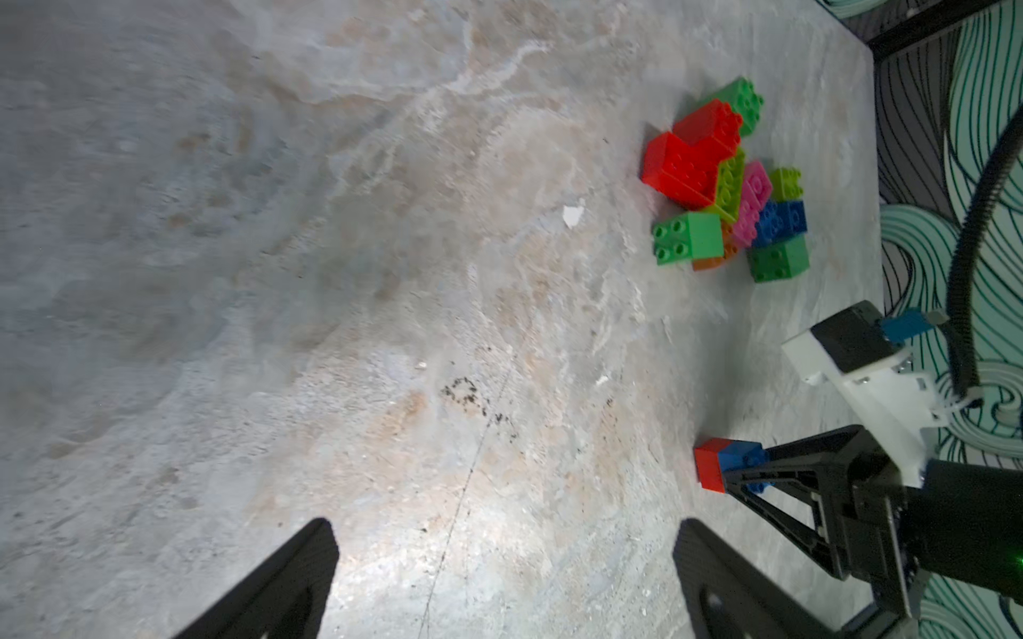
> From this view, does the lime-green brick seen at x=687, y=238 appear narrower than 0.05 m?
Yes.
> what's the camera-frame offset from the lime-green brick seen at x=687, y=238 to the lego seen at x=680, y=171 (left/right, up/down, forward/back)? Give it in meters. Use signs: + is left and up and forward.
(+0.001, +0.051, +0.009)
